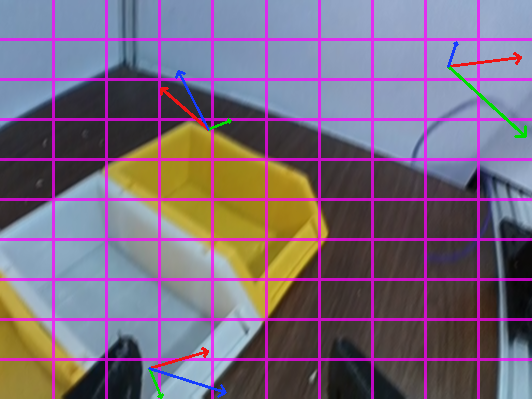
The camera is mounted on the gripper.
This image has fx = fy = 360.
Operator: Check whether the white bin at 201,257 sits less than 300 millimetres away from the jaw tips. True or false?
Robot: true
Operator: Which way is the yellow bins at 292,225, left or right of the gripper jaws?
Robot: right
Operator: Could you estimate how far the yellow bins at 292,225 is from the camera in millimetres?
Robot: approx. 347 millimetres
